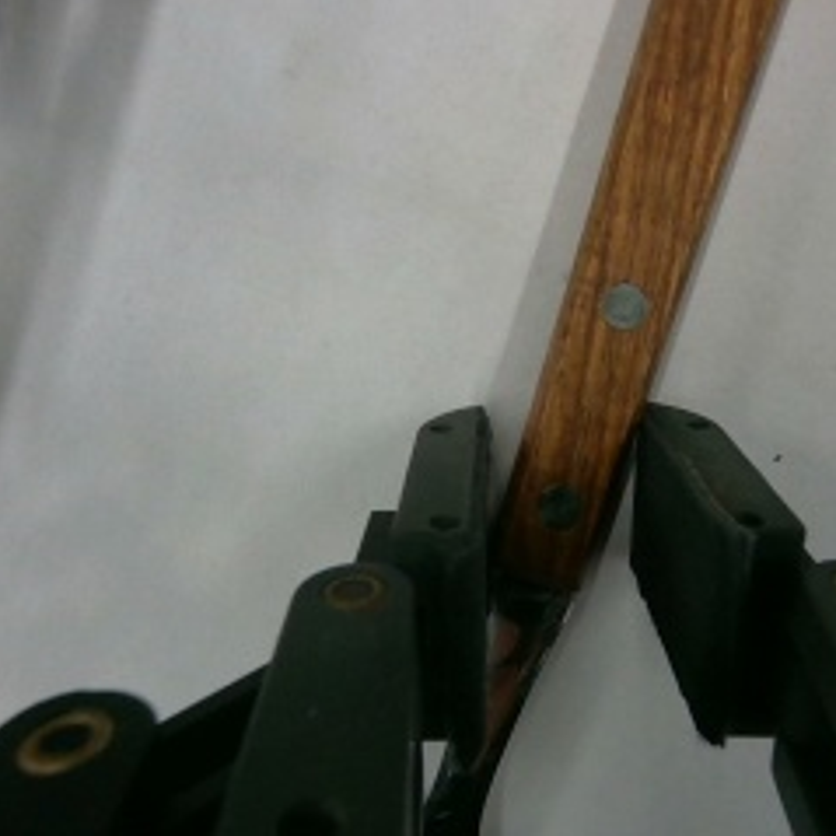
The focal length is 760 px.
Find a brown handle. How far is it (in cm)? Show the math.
Pixel: (568, 470)
Edges: (573, 262), (680, 298)
Size in the image = √((680 - 573)² + (298 - 262)²) = 113 px
Real size ≈ 1.4 cm
Distance from the camera = focal length × real size / size in the image = 760 × 1.4 / 113 = 9.4 cm
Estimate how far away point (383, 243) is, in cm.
10.7
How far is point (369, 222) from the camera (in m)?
0.106
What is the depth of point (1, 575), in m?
0.112
